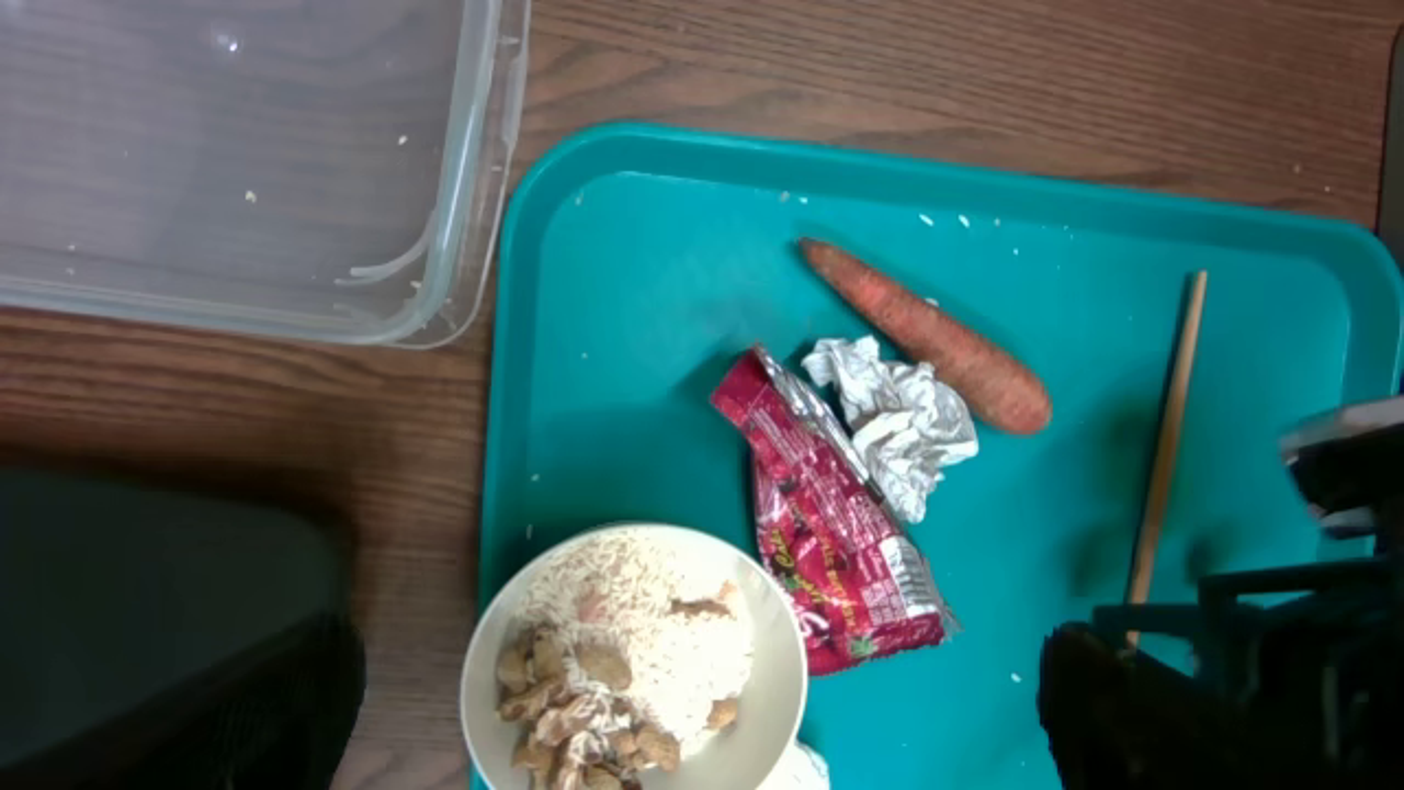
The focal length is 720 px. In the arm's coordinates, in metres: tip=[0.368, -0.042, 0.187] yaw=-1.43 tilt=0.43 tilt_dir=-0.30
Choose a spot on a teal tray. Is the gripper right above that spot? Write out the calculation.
Teal tray: pixel (654, 275)
Where the gripper would land: (608, 450)
Offset right in the picture ≈ 0.018 m
Offset up in the picture ≈ 0.069 m
Picture right, in the arm's axes = (cos(yaw), sin(yaw)) = (cos(-1.43), sin(-1.43)) = (0.140, -0.990)
Picture up, in the arm's axes = (-sin(yaw), cos(yaw)) = (0.990, 0.140)
Move = offset right × picture right + offset up × picture up = 0.018 × (0.140, -0.990) + 0.069 × (0.990, 0.140) = (0.071, -0.008) m
Goal = tip + move = (0.368, -0.042) + (0.071, -0.008) = (0.439, -0.050) m
Length of the move = √(0.071² + (-0.008)²) = 0.071 m
Lined up (within 0.02 m)? 0.071 ≥ 0.02, so no
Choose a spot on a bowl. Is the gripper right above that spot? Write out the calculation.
Bowl: pixel (738, 758)
Where the gripper would land: (608, 450)
Offset right in the picture ≈ 0.046 m
Offset up in the picture ≈ -0.112 m
Picture right, in the arm's axes = (cos(yaw), sin(yaw)) = (cos(-1.43), sin(-1.43)) = (0.140, -0.990)
Picture up, in the arm's axes = (-sin(yaw), cos(yaw)) = (0.990, 0.140)
Move = offset right × picture right + offset up × picture up = 0.046 × (0.140, -0.990) + (-0.112) × (0.990, 0.140) = (-0.104, -0.061) m
Goal = tip + move = (0.368, -0.042) + (-0.104, -0.061) = (0.264, -0.103) m
Length of the move = √((-0.104)² + (-0.061)²) = 0.121 m
Lined up (within 0.02 m)? 0.121 ≥ 0.02, so no
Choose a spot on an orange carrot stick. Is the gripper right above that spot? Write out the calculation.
Orange carrot stick: pixel (992, 380)
Where the gripper would land: (608, 450)
Offset right in the picture ≈ 0.147 m
Offset up in the picture ≈ 0.030 m
Picture right, in the arm's axes = (cos(yaw), sin(yaw)) = (cos(-1.43), sin(-1.43)) = (0.140, -0.990)
Picture up, in the arm's axes = (-sin(yaw), cos(yaw)) = (0.990, 0.140)
Move = offset right × picture right + offset up × picture up = 0.147 × (0.140, -0.990) + 0.030 × (0.990, 0.140) = (0.050, -0.141) m
Goal = tip + move = (0.368, -0.042) + (0.050, -0.141) = (0.418, -0.183) m
Length of the move = √(0.050² + (-0.141)²) = 0.150 m
Lined up (within 0.02 m)? 0.150 ≥ 0.02, so no
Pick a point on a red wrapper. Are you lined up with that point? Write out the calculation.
Red wrapper: pixel (841, 556)
Where the gripper would land: (608, 450)
Offset right in the picture ≈ 0.085 m
Offset up in the picture ≈ -0.036 m
Picture right, in the arm's axes = (cos(yaw), sin(yaw)) = (cos(-1.43), sin(-1.43)) = (0.140, -0.990)
Picture up, in the arm's axes = (-sin(yaw), cos(yaw)) = (0.990, 0.140)
Move = offset right × picture right + offset up × picture up = 0.085 × (0.140, -0.990) + (-0.036) × (0.990, 0.140) = (-0.024, -0.089) m
Goal = tip + move = (0.368, -0.042) + (-0.024, -0.089) = (0.344, -0.131) m
Length of the move = √((-0.024)² + (-0.089)²) = 0.092 m
Lined up (within 0.02 m)? 0.092 ≥ 0.02, so no
